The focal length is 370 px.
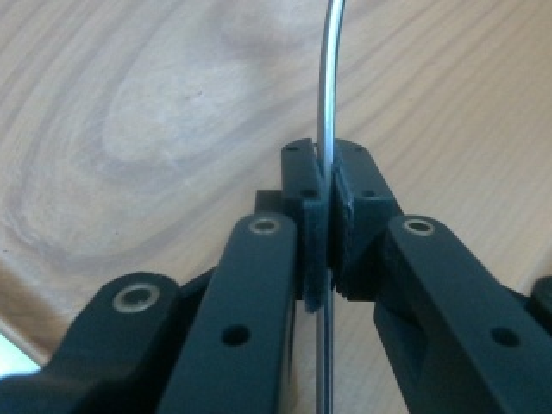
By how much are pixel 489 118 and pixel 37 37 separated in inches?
6.08

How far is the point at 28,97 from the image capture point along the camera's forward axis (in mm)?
109

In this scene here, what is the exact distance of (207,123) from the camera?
118 millimetres

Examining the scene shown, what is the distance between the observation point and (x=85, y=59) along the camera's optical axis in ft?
0.371

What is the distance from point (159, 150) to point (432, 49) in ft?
0.344

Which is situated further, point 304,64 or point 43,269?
point 304,64

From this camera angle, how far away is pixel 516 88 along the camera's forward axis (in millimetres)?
142

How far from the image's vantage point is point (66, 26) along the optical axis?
11.3 cm

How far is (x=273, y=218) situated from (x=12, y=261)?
0.076 metres

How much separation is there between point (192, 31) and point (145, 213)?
0.059m

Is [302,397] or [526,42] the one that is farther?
[526,42]

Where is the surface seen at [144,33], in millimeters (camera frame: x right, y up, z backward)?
(-41, 54, -117)

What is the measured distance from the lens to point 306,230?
0.080 metres

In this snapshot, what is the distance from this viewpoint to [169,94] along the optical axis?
117 mm

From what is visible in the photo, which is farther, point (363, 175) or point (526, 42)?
point (526, 42)

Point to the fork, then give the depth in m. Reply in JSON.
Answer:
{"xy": [326, 95], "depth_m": 0.101}

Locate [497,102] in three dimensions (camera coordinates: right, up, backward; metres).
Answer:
(0.086, 0.041, -0.140)

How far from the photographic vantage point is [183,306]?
0.063 metres
